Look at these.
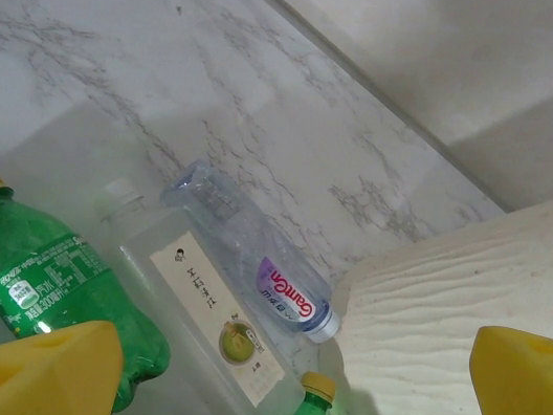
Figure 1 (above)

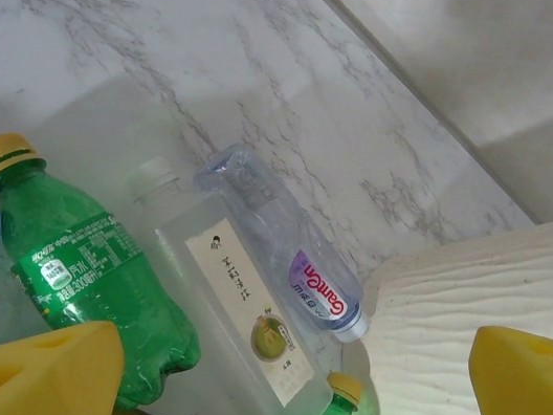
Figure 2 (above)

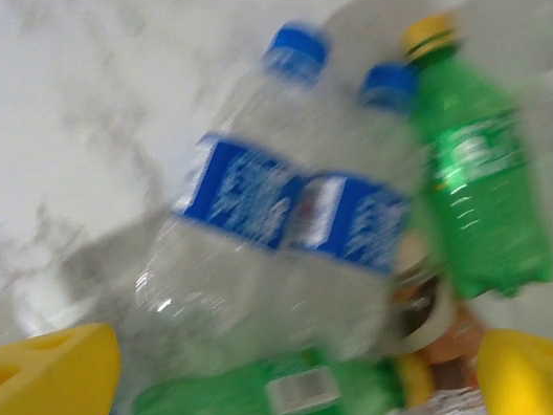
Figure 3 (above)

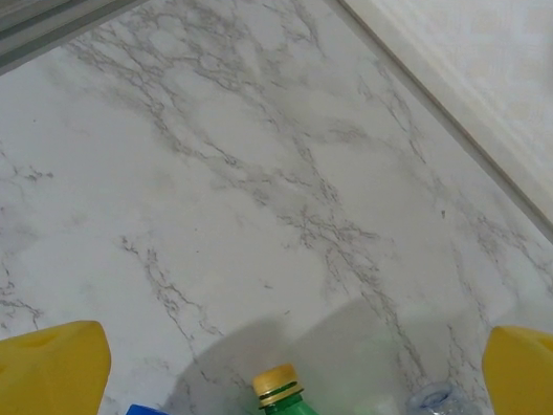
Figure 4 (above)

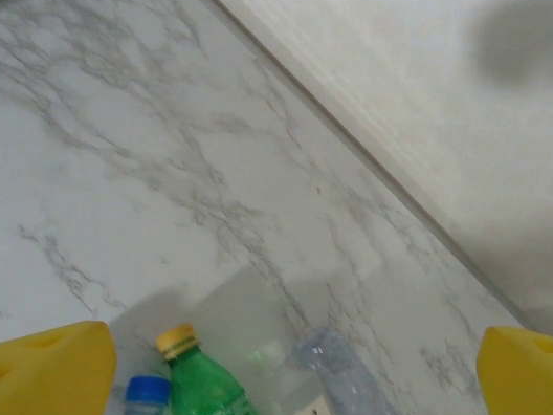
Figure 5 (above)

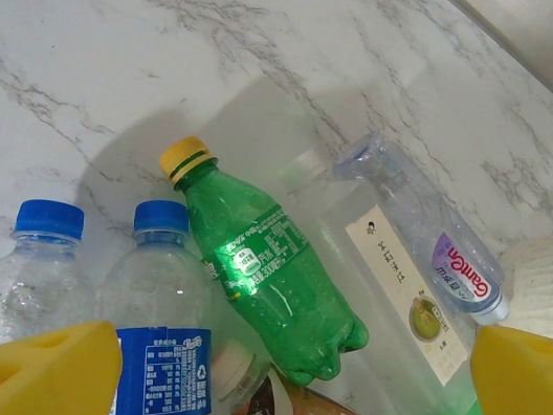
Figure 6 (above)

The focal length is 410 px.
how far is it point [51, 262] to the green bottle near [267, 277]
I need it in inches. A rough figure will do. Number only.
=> 4
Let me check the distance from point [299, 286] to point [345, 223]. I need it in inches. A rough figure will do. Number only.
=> 2
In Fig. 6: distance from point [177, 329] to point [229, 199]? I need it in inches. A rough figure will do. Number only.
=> 3
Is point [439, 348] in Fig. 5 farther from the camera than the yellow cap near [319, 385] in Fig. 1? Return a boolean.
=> true
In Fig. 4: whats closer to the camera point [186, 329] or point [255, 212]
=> point [186, 329]
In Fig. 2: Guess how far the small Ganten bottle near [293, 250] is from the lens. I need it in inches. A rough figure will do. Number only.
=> 12
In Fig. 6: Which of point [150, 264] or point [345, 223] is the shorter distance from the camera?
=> point [150, 264]
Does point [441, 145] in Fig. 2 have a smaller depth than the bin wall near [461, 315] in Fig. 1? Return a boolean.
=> false
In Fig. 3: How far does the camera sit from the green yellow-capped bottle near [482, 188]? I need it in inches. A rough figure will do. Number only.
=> 8
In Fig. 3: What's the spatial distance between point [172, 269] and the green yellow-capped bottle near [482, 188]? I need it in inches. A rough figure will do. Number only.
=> 6
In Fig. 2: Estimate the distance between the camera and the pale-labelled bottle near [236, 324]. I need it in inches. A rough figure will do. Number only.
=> 10
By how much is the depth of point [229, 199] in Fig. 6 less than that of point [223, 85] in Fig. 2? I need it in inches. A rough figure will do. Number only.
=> 5
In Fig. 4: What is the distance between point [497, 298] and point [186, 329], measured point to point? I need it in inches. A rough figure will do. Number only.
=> 12
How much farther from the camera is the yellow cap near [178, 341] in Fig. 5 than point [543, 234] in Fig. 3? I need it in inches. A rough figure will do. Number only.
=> 4
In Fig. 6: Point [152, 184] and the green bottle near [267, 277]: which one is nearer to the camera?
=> green bottle near [267, 277]
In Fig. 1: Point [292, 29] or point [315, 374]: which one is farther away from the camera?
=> point [292, 29]
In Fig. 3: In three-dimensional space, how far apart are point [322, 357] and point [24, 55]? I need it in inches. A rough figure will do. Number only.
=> 8
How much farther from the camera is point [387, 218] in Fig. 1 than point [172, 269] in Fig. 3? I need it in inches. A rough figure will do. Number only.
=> 12
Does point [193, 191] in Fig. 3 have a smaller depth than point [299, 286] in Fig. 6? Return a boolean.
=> true
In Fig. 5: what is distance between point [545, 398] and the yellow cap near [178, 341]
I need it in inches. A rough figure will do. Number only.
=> 11
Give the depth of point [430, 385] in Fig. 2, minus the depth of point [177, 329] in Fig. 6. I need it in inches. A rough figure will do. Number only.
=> 3
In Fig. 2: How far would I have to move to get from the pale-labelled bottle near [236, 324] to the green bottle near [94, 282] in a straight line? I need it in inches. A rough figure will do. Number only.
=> 3
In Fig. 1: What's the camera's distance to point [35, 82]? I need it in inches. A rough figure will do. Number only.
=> 12
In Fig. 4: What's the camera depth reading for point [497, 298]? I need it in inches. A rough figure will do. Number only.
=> 16
